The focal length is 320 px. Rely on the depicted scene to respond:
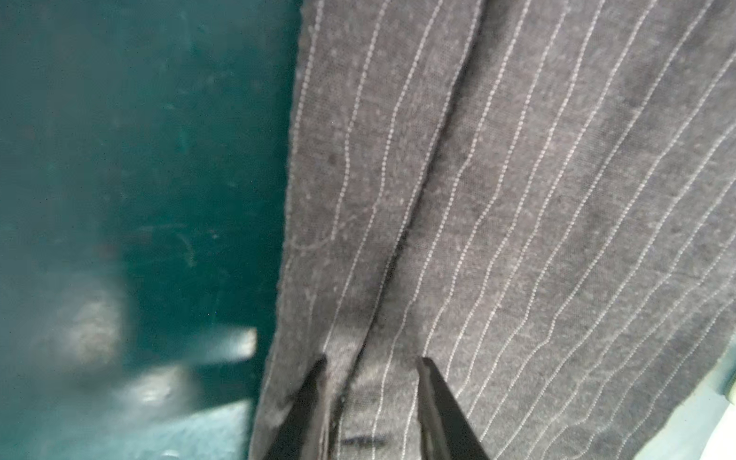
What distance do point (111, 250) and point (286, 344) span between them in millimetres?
44

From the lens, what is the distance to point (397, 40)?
0.211 ft

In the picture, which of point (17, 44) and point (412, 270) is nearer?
point (17, 44)

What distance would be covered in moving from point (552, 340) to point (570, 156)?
6.4 centimetres

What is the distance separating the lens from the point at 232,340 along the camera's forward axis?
83 mm

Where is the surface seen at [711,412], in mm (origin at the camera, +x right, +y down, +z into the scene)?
(425, 210, 399)

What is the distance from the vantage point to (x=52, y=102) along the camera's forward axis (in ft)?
0.169

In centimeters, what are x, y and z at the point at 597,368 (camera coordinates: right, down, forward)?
(8.8, 4.9, 12.3)

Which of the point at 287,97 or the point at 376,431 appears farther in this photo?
the point at 376,431

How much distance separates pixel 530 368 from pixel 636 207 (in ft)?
0.207

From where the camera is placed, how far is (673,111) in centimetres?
8.4

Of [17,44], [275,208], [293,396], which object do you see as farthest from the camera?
[293,396]

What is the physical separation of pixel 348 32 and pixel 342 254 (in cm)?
4.8

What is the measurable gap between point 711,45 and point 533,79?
4.9cm

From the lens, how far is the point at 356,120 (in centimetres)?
6.9

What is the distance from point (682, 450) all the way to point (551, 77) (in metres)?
0.549

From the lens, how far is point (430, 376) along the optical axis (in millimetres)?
92

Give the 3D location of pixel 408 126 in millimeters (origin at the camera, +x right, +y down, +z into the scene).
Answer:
(10, -23, 73)

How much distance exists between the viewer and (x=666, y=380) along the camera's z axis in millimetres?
127

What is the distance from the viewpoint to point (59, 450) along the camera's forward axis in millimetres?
75

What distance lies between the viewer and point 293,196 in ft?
0.236

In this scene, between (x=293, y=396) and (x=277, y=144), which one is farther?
(x=293, y=396)

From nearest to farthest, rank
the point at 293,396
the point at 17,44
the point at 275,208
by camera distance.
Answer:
1. the point at 17,44
2. the point at 275,208
3. the point at 293,396
